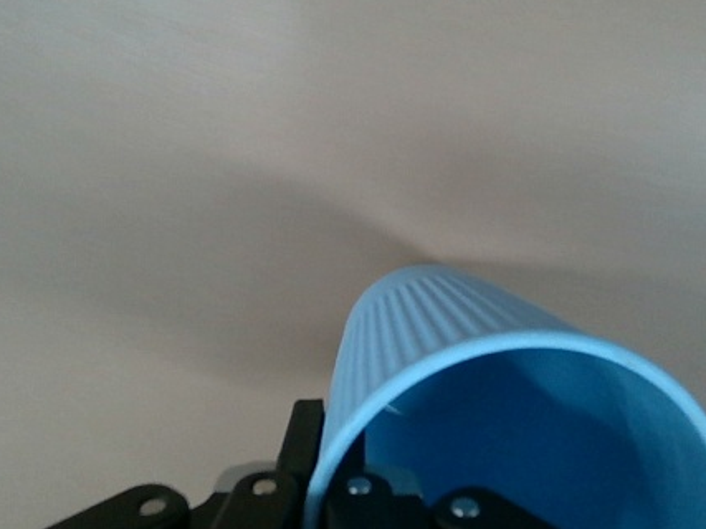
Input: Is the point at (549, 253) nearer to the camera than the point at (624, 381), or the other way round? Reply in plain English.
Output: Pretty sure it's the point at (624, 381).
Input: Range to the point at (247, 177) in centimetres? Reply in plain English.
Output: Close to 22.6cm.
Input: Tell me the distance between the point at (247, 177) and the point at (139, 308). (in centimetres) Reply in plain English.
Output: Roughly 6.5cm in a straight line.
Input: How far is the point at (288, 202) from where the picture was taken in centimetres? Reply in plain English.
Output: Close to 22.8cm.
